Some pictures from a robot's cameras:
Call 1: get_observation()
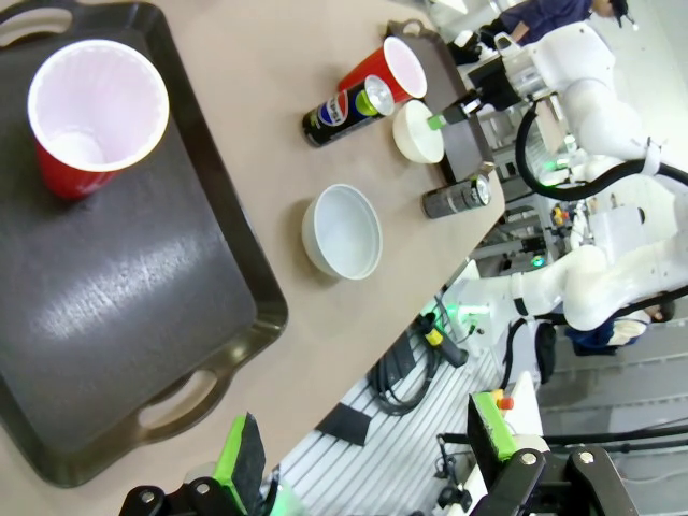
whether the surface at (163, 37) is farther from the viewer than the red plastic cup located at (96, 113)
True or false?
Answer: true
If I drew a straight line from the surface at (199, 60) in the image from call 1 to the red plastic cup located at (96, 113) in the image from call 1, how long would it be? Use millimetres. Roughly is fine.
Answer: Around 188 millimeters, point to point.
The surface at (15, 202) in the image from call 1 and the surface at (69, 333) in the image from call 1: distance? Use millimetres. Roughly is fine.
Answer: Estimated: 115 millimeters.
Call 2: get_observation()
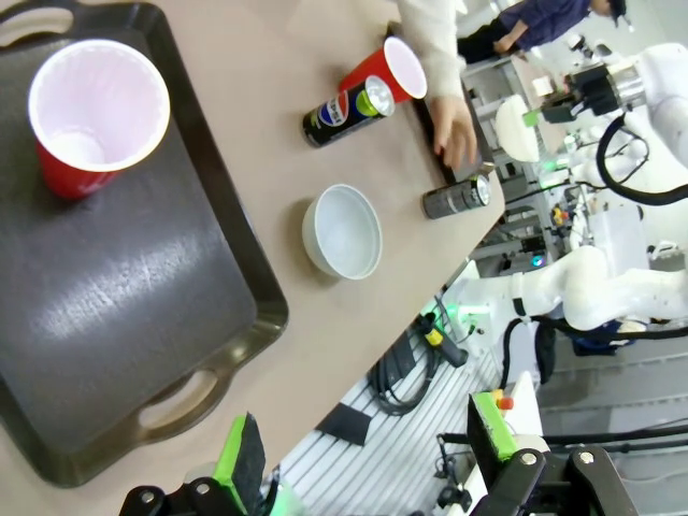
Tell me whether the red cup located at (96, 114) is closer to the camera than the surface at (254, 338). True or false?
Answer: true
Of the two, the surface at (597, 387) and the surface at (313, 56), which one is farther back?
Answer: That's the surface at (597, 387).
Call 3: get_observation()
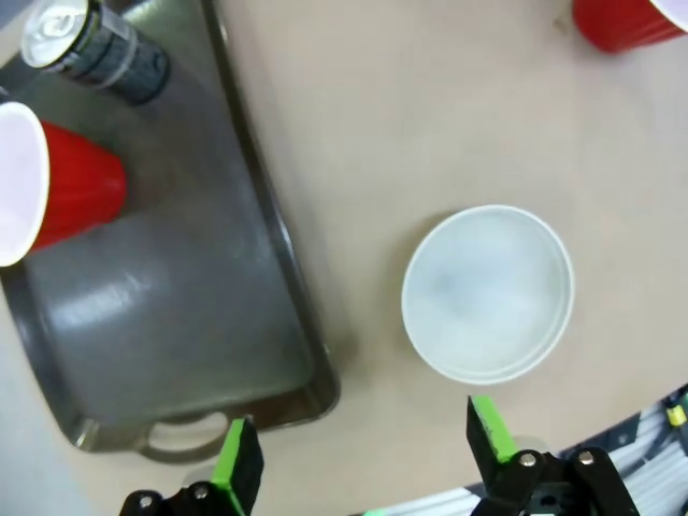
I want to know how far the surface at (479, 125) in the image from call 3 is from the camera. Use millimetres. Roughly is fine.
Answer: The camera is 264 millimeters from the surface at (479, 125) in the image from call 3.
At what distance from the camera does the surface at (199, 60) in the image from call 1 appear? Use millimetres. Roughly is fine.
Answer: Maybe 387 millimeters.
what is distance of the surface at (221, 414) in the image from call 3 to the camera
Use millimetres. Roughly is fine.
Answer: I'd say 292 millimeters.
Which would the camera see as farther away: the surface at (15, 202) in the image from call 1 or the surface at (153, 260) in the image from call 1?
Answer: The surface at (153, 260) in the image from call 1 is the farther one.
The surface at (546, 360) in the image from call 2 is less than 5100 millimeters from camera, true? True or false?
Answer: true
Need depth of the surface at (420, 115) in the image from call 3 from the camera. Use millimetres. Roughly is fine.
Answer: About 261 millimeters from the camera.
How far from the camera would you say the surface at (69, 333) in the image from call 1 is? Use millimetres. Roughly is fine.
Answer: Depth: 259 millimeters.
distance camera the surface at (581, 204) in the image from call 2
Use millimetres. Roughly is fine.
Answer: 1985 millimeters from the camera.
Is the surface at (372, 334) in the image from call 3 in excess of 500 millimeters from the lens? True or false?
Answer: false
